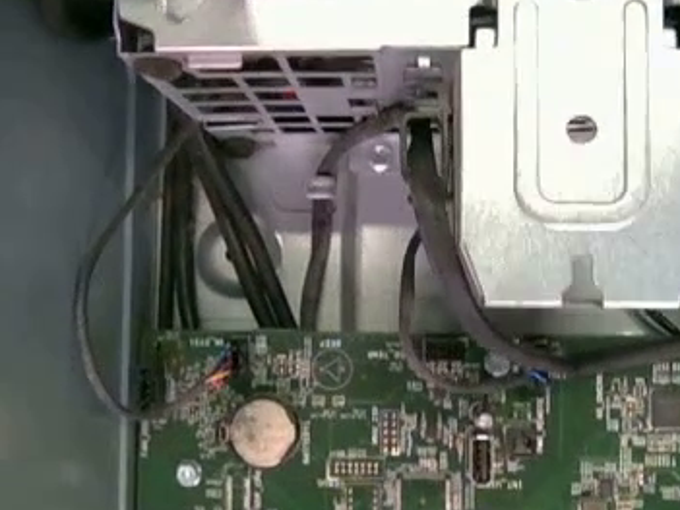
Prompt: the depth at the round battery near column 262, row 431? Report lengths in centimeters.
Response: Around 23.0 cm

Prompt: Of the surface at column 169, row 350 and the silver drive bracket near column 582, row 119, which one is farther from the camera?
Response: The surface at column 169, row 350

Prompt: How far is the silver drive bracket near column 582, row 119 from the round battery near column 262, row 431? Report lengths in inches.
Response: Around 5.2 in

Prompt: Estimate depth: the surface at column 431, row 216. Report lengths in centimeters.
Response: Around 16.3 cm

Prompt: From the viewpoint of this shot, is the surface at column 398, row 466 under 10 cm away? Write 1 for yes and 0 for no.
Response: 0

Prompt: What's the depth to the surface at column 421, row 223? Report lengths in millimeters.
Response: Around 164 mm

